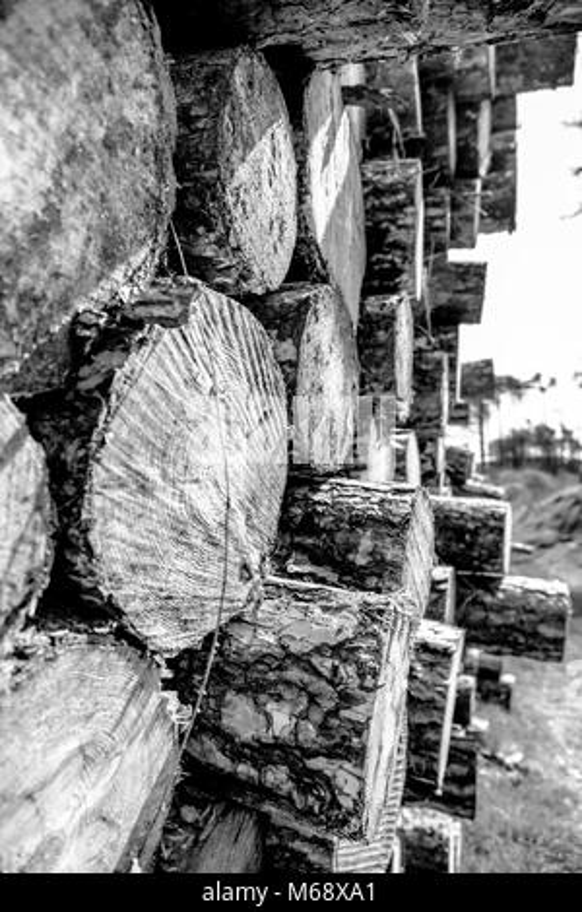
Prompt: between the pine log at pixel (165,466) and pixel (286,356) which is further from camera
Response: Pixel (286,356).

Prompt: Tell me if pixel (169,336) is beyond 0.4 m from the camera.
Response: Yes.

